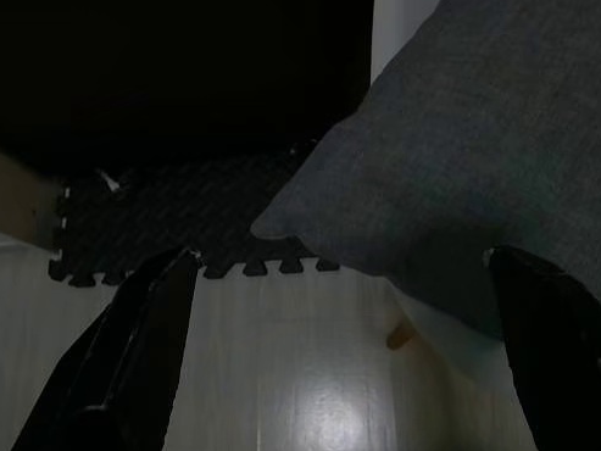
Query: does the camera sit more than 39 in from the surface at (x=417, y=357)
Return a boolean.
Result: False
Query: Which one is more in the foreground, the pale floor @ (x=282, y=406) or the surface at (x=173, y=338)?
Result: The surface at (x=173, y=338).
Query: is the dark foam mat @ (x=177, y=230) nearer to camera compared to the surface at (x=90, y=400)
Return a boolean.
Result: False
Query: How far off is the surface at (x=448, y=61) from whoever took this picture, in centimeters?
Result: 21.9 cm.
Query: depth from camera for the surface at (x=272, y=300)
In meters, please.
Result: 0.752 m.
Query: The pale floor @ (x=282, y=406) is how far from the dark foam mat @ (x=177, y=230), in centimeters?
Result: 31.4 cm.
